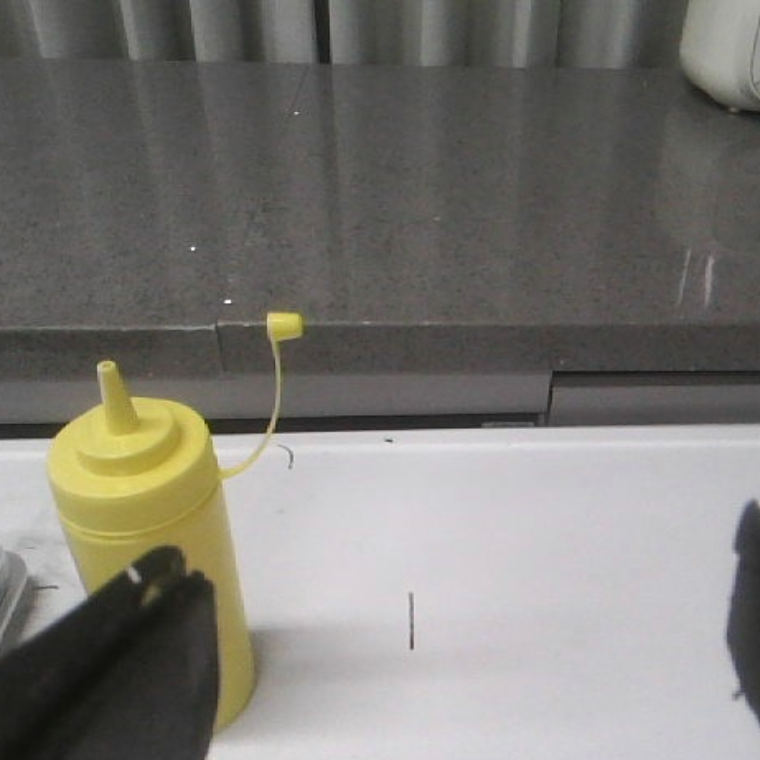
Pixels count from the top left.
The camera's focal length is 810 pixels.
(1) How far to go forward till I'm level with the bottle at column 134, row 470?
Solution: 173 mm.
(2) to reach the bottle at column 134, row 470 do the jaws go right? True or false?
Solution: False.
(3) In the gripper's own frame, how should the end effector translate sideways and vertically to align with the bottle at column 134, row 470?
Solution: Left by 122 mm; down by 68 mm.
